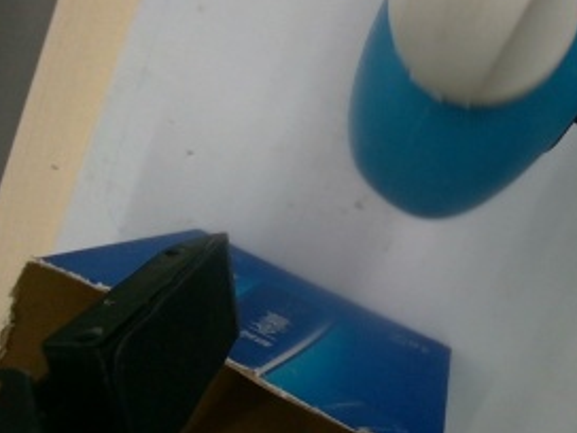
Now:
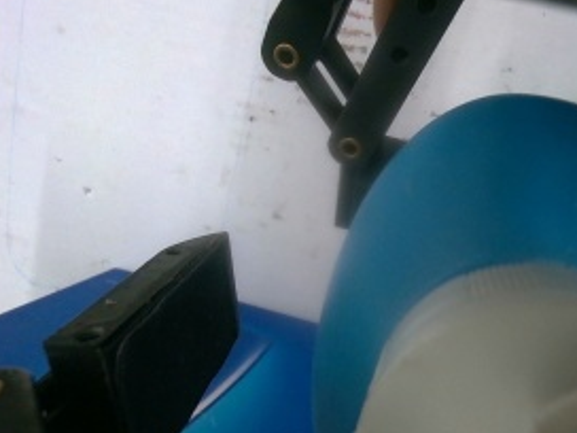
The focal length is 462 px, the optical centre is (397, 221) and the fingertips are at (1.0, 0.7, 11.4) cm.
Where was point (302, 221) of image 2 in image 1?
[381, 215]
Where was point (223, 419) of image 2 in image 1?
[303, 371]
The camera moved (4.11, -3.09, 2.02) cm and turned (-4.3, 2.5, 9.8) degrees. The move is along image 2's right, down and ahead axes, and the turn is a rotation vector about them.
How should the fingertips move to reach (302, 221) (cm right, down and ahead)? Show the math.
Match in image 1: (381, 215)
Lens distortion: small
With the camera's turn undone = (381, 215) rotated by (4.3, -2.5, -9.8) degrees = (357, 185)
Disparity in x = 357 - 302 = 55 px
Pixels from centre = 357 - 397 = -40 px
Depth = (focal length * move right - pixels from centre * move ahead) / disparity = (462 * 4.11 - (-40) * 2.02) / 55 = (1898.82 - (-80.8)) / 55 = 1979.62 / 55 = 36.0 cm
Right of the camera = (x - centre x) * depth / focal length = (302 - 397) * 36.0 / 462 = -7.4 cm
Down from the camera = (y - centre y) * depth / focal length = (221 - 221) * 36.0 / 462 = 0.0 cm
Offset = (right, down, depth) - fingertips = (-7.4, 0.0, 36.0) - (1.0, 0.7, 11.4) = (-8.4, -0.7, 24.6) cm
Would the fingertips close on that exact spot? no
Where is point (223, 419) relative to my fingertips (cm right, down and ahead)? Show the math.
Match in image 1: (303, 371)
Lens distortion: small
With the camera's turn undone = (303, 371) rotated by (4.3, -2.5, -9.8) degrees = (308, 350)
Disparity in x = 308 - 223 = 85 px
Pixels from centre = 308 - 397 = -89 px
Depth = (focal length * move right - pixels from centre * move ahead) / disparity = (462 * 4.11 - (-89) * 2.02) / 85 = (1898.82 - (-179.78)) / 85 = 2078.6 / 85 = 24.5 cm
Right of the camera = (x - centre x) * depth / focal length = (223 - 397) * 24.5 / 462 = -9.2 cm
Down from the camera = (y - centre y) * depth / focal length = (419 - 221) * 24.5 / 462 = 10.5 cm
Offset = (right, down, depth) - fingertips = (-9.2, 10.5, 24.5) - (1.0, 0.7, 11.4) = (-10.2, 9.8, 13.1) cm
Would the fingertips close on that exact spot? no
